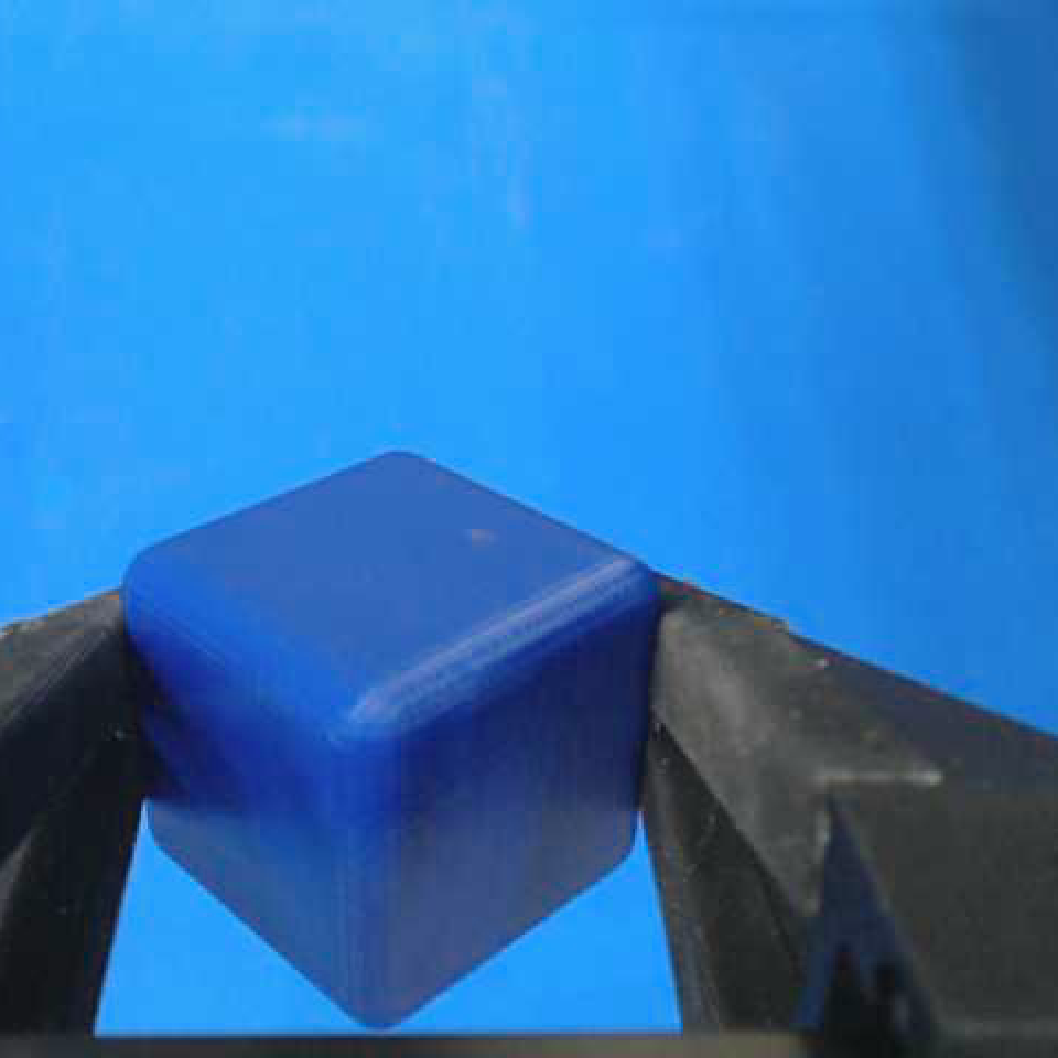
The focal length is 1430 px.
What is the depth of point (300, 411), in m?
0.42
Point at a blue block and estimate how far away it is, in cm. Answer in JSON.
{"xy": [397, 662], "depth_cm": 12.1}
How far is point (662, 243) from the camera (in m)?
0.46
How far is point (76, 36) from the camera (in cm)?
45.7
